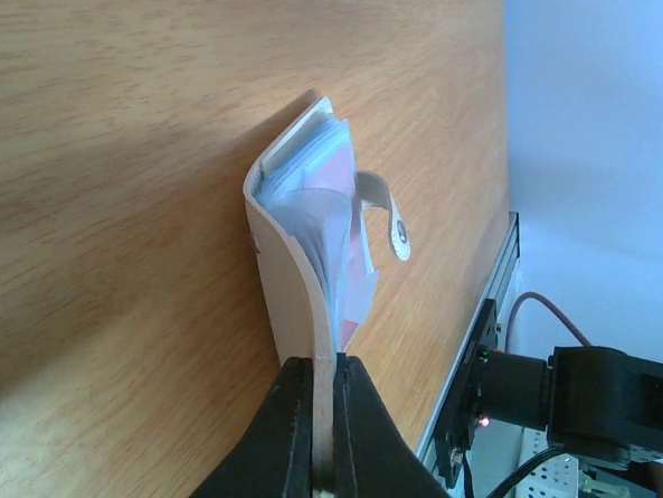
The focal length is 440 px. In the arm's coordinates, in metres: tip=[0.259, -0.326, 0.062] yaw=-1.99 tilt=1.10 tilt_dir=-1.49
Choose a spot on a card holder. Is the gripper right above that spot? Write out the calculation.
Card holder: at (299, 304)
Where the gripper would land: (162, 344)
Error right in the picture ~ 0.007 m
Error up in the picture ~ 0.014 m
Picture right, in the arm's axes = (cos(yaw), sin(yaw)) = (cos(-1.99), sin(-1.99)) = (-0.407, -0.913)
Picture up, in the arm's axes = (-sin(yaw), cos(yaw)) = (0.913, -0.407)
Move = error right * picture right + error up * picture up = 0.007 * (-0.407, -0.913) + 0.014 * (0.913, -0.407) = (0.010, -0.012) m
Target = tip + move = (0.259, -0.326) + (0.010, -0.012) = (0.269, -0.338) m
Length of the move = sqrt(0.010**2 + (-0.012)**2) = 0.016 m
Lined up (within 0.02 m)? 0.016 < 0.02, so yes
